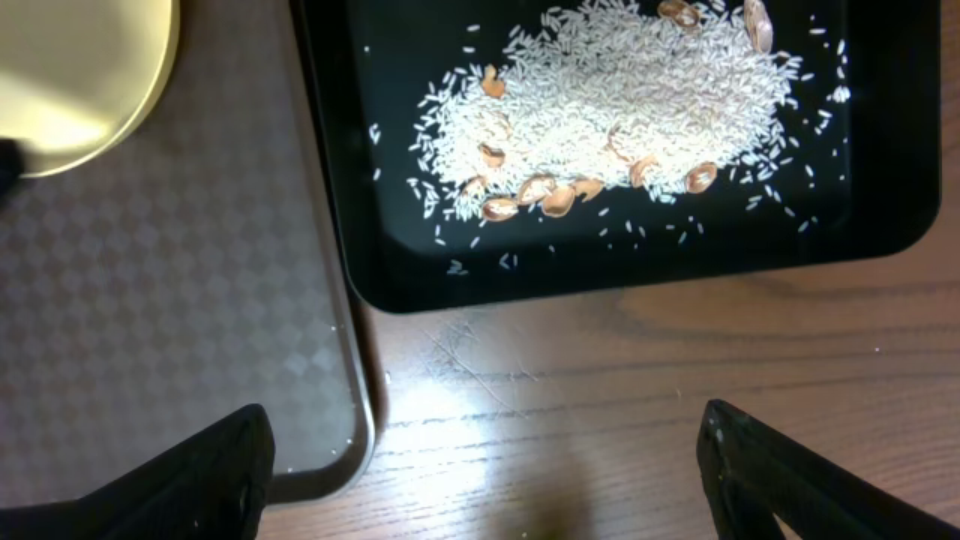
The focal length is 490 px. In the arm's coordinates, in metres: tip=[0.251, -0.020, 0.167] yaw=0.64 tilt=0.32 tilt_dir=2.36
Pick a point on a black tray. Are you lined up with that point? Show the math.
Black tray: pixel (875, 209)
Spot straight below the gripper: (491, 300)
Offset right in the image ≈ 0.199 m
Offset up in the image ≈ 0.049 m
Image right, in the arm's axes = (cos(yaw), sin(yaw)) = (cos(0.64), sin(0.64)) = (0.802, 0.597)
Image up, in the arm's axes = (-sin(yaw), cos(yaw)) = (-0.597, 0.802)
Move = offset right · image right + offset up · image up = 0.199 · (0.802, 0.597) + 0.049 · (-0.597, 0.802) = (0.130, 0.158) m
Goal = tip + move = (0.251, -0.020) + (0.130, 0.158) = (0.381, 0.138) m
Distance to move = √(0.130² + 0.158²) = 0.205 m
Lined up (within 0.02 m)? 0.205 ≥ 0.02, so no
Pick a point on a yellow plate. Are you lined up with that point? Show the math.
Yellow plate: pixel (87, 50)
Spot straight below the gripper: (491, 300)
Offset right in the image ≈ -0.223 m
Offset up in the image ≈ 0.132 m
Image right, in the arm's axes = (cos(yaw), sin(yaw)) = (cos(0.64), sin(0.64)) = (0.802, 0.597)
Image up, in the arm's axes = (-sin(yaw), cos(yaw)) = (-0.597, 0.802)
Move = offset right · image right + offset up · image up = -0.223 · (0.802, 0.597) + 0.132 · (-0.597, 0.802) = (-0.258, -0.027) m
Goal = tip + move = (0.251, -0.020) + (-0.258, -0.027) = (-0.007, -0.047) m
Distance to move = √((-0.258)² + (-0.027)²) = 0.259 m
Lined up (within 0.02 m)? 0.259 ≥ 0.02, so no
